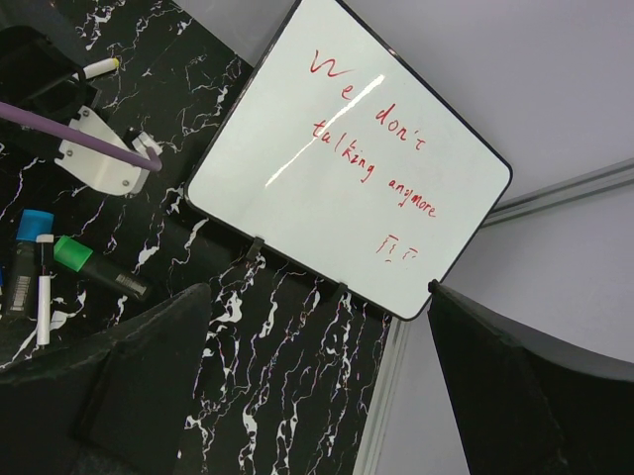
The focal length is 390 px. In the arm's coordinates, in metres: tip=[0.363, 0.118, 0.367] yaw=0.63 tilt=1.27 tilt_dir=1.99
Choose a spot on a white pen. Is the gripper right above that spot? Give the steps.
White pen: pixel (45, 239)
Going straight down, the gripper lands at: (141, 347)
Gap right in the picture ≈ -0.108 m
Gap up in the picture ≈ 0.098 m
Picture right, in the arm's axes = (cos(yaw), sin(yaw)) = (cos(0.63), sin(0.63)) = (0.808, 0.589)
Picture up, in the arm's axes = (-sin(yaw), cos(yaw)) = (-0.589, 0.808)
Move = gap right * picture right + gap up * picture up = -0.108 * (0.808, 0.589) + 0.098 * (-0.589, 0.808) = (-0.145, 0.016) m
New position = tip + move = (0.363, 0.118) + (-0.145, 0.016) = (0.218, 0.134) m
Distance to move = sqrt((-0.145)^2 + 0.016^2) = 0.146 m
Lined up (within 0.02 m)? 0.146 >= 0.02, so no
